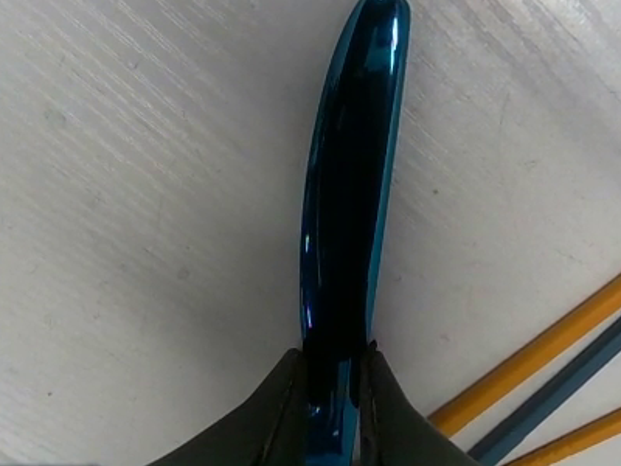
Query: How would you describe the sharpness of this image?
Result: Slightly soft, but reasonably clear
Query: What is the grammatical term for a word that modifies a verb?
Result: An adverb
Query: How far does the camera sit from pixel <19, 112>, in mm? Number only.
Result: 130
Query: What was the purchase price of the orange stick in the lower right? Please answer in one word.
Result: Unknown
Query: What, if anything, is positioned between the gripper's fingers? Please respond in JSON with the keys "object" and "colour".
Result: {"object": "long, glossy item with a rounded end", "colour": "dark blue"}
Query: Pixel <197, 370> or pixel <539, 132>: which one is farther away from the camera?
Result: pixel <197, 370>
Query: Work out how far the glossy blue utensil at <354, 146> is from the camera's viewpoint. (Unit: mm) Number only.
Result: 120
